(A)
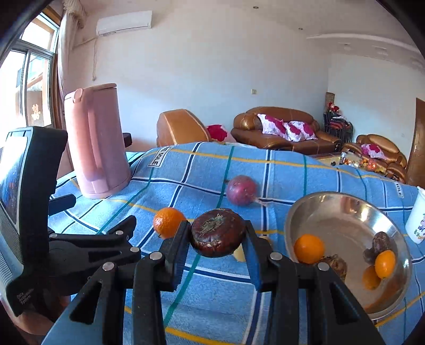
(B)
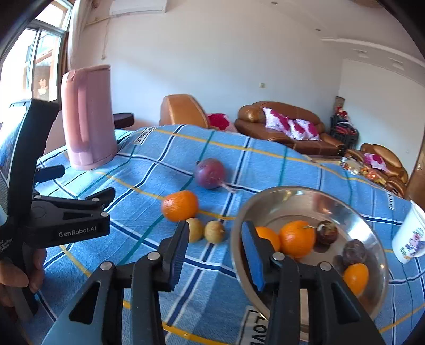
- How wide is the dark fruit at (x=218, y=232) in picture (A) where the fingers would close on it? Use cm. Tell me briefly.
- The width across the dark fruit at (x=218, y=232) in picture (A) works out to 3.5 cm.
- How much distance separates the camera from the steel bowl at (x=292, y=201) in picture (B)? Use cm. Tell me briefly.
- The camera sees the steel bowl at (x=292, y=201) in picture (B) at a depth of 23.6 cm.
